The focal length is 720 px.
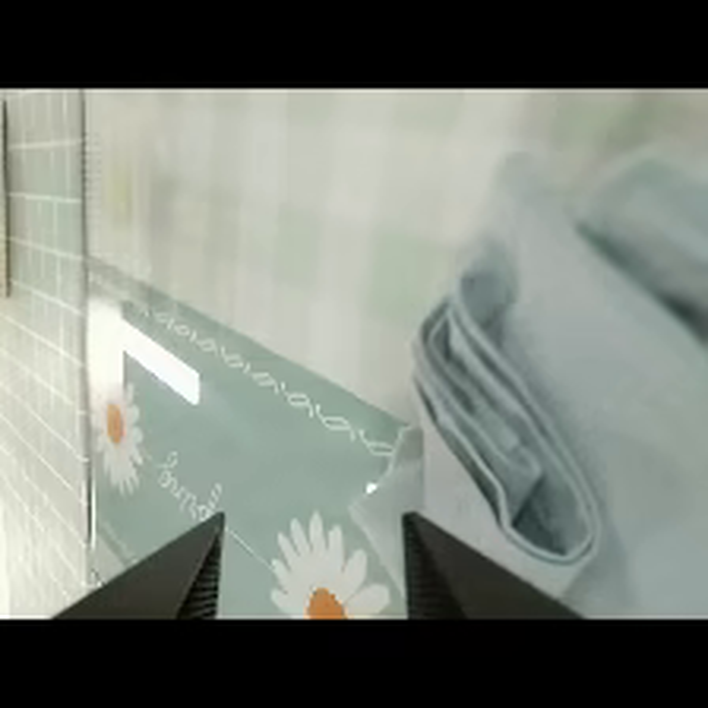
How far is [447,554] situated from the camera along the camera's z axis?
6.47 inches

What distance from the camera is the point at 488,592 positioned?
0.14 m

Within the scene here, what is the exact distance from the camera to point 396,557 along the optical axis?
332 millimetres

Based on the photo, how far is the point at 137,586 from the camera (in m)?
0.14

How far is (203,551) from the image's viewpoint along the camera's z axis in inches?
6.62

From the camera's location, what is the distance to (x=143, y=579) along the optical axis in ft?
0.48
